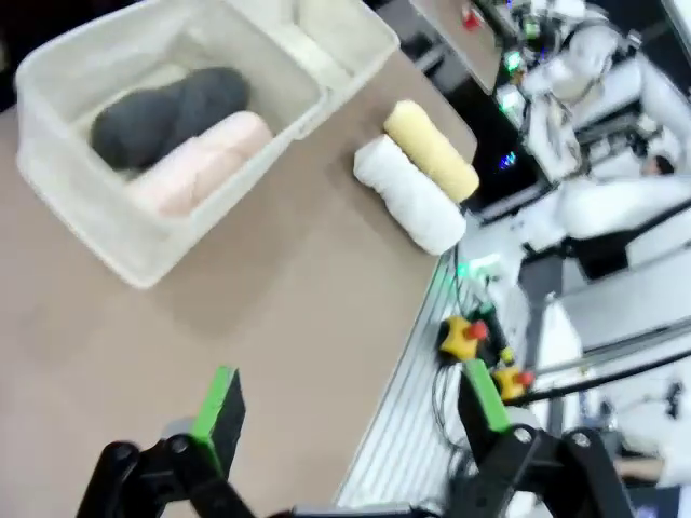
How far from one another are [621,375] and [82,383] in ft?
2.591

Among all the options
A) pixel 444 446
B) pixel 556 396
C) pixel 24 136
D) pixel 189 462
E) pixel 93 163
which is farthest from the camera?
pixel 444 446

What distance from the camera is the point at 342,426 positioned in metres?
0.447

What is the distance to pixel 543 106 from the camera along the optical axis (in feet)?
6.843

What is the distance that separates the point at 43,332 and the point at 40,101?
0.658 feet

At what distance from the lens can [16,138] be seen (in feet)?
0.989

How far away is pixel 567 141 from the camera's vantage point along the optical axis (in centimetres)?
224.3

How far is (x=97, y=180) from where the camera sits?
0.245m

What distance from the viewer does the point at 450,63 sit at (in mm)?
1617

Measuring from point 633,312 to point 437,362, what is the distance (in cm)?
233.1

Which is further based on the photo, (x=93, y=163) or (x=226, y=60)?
(x=226, y=60)

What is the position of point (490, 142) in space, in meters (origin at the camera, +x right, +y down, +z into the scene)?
(0.725, -0.607, 1.797)

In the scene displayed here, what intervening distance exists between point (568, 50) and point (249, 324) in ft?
3.015

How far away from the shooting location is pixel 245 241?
453 millimetres

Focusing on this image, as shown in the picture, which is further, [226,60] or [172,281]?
[226,60]

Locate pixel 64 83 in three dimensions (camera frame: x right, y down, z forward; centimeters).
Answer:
(-27.9, -18.0, 28.7)

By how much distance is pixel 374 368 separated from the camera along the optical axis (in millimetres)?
508
